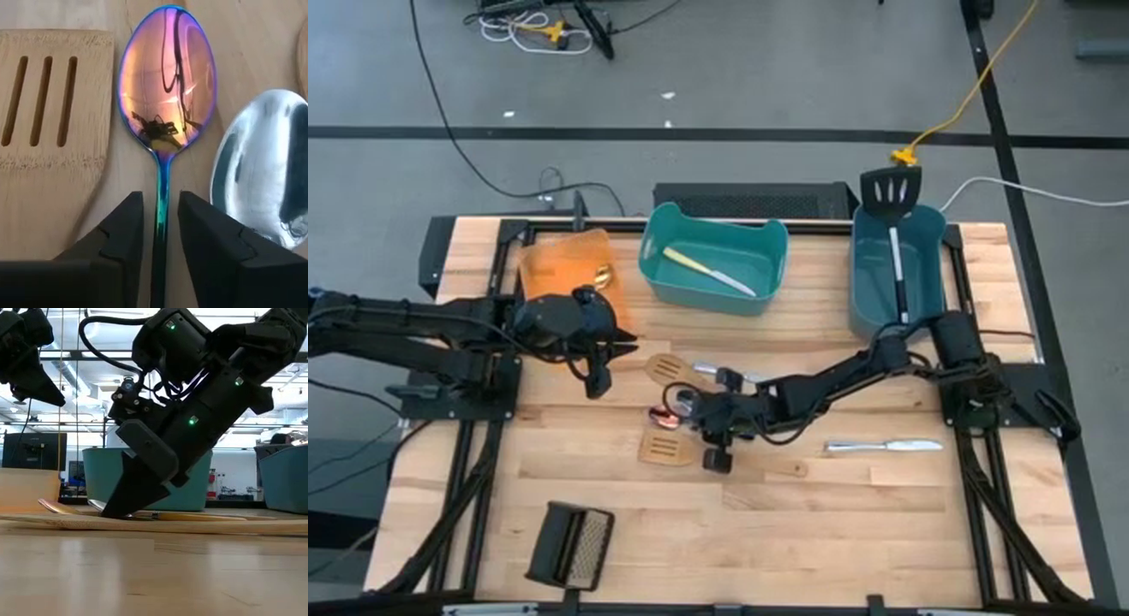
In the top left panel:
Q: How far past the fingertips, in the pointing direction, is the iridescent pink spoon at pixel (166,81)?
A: Roughly 2.5 centimetres.
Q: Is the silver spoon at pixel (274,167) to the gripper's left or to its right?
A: Right.
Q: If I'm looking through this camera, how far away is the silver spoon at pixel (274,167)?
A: Roughly 10.0 centimetres.
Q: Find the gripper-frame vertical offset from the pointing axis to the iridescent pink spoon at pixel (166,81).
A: 4.4 centimetres up.
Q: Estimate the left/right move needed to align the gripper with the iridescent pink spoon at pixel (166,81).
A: 0.1 centimetres to the right.
